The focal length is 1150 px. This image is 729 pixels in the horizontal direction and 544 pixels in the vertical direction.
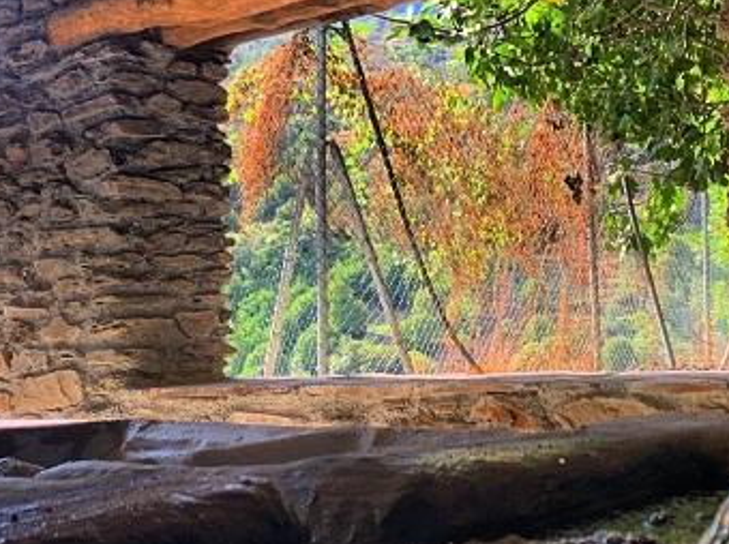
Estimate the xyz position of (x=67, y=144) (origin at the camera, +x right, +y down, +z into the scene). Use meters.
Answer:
(-1.21, -0.52, 4.78)

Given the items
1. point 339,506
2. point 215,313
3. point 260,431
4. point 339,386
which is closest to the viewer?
point 339,506

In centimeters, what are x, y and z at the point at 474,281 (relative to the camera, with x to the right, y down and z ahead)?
(70, 6, 721)

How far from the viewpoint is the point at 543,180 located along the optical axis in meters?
6.78

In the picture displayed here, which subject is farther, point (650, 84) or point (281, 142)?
point (281, 142)

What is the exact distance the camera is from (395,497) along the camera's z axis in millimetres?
1492

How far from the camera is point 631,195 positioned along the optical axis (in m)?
5.26

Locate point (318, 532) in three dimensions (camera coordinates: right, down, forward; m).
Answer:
(-0.06, 0.33, 1.45)

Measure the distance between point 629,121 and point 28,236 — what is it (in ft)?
8.32

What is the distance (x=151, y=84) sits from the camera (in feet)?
15.3

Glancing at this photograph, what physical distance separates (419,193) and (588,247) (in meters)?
1.81

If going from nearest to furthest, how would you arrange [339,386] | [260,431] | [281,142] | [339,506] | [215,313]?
[339,506] → [260,431] → [339,386] → [215,313] → [281,142]

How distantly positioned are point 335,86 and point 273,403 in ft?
11.3

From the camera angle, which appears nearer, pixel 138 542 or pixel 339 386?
pixel 138 542

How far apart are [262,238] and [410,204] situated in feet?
17.3

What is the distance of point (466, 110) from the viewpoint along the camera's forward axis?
755 centimetres

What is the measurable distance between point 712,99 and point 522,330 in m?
2.13

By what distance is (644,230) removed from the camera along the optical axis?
5.82 meters

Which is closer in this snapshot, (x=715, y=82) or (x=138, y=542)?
(x=138, y=542)

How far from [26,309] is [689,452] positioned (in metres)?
3.57

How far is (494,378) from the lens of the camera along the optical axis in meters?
3.59

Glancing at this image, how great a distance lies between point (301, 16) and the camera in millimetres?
4335

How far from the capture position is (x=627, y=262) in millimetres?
6955
